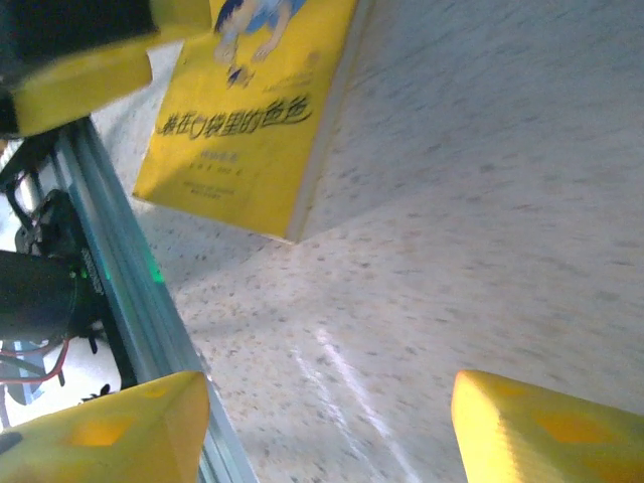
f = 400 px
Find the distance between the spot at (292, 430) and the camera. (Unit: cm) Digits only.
20.2
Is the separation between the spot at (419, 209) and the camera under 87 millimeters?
no
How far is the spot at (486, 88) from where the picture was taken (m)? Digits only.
0.192
